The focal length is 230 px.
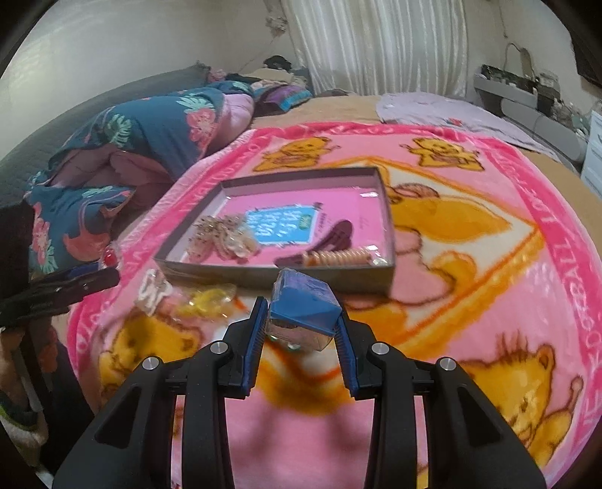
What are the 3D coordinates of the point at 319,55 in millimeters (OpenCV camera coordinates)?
(239, -2188, 1956)

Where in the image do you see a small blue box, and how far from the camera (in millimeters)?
(303,307), 105 millimeters

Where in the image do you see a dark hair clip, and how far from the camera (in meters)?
(331, 236), 0.277 meters

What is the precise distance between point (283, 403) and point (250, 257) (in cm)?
18.8

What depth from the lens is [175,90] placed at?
1.331 metres

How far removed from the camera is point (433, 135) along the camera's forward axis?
0.533 metres

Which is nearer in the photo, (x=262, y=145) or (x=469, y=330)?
(x=469, y=330)

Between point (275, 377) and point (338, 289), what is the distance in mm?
106

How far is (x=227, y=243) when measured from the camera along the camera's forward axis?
300 millimetres

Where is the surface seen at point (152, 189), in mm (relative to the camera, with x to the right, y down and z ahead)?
(-446, -177, 589)

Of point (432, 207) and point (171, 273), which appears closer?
point (171, 273)

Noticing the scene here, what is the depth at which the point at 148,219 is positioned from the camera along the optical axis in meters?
0.463

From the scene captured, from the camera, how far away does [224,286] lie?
0.816 ft

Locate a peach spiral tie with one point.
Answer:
[338,259]

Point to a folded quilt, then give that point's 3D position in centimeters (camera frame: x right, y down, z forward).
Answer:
[131, 150], at (-43.3, -25.1, 44.4)

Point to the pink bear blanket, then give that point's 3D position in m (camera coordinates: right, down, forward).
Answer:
[470, 263], at (0.201, 0.019, 0.216)

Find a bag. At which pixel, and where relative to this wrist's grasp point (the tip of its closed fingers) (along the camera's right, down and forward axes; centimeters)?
(207, 302), offset (-10.1, 2.4, 10.3)

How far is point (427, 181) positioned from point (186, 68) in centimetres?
228.9

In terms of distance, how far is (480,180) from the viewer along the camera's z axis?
13.22 inches

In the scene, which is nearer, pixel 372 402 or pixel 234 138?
pixel 372 402

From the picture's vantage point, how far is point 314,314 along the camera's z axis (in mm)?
103

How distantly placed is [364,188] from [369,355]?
1.118 ft

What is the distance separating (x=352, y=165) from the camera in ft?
1.478
